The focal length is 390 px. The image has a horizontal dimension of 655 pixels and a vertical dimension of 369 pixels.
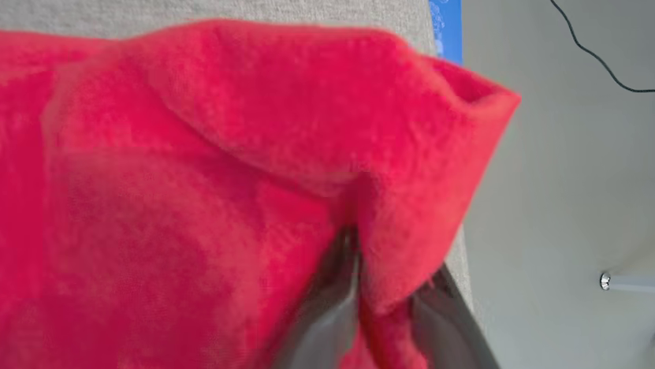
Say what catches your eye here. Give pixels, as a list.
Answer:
- garment [103,234]

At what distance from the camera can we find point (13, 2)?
0.14 metres

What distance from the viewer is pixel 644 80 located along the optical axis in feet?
3.11

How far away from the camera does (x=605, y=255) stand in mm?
865

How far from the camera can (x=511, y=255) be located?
0.74 m

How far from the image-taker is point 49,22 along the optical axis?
139 mm

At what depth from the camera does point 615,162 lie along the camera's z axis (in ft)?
2.96

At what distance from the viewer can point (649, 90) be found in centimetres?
95.1
